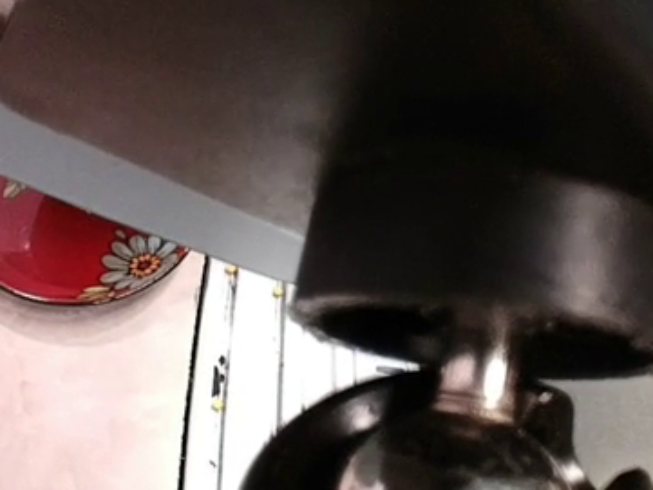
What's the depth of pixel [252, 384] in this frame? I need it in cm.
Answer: 33.8 cm
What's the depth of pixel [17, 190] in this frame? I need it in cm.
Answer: 36.1 cm
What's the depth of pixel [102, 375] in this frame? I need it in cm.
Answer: 31.8 cm
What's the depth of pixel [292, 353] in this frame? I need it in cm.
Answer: 35.4 cm
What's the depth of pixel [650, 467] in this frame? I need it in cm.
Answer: 36.4 cm
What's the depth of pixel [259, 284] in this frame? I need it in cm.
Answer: 37.6 cm
